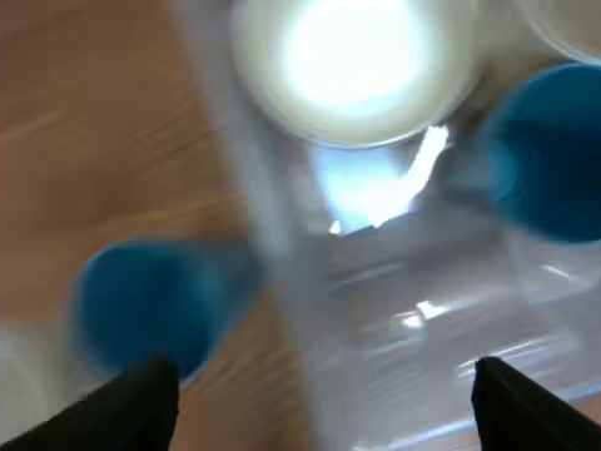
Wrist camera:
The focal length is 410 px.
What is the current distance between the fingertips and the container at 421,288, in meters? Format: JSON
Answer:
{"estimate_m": 0.301}
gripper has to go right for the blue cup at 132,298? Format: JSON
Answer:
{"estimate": false}
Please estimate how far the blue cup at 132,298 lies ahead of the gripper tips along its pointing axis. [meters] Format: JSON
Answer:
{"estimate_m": 0.168}
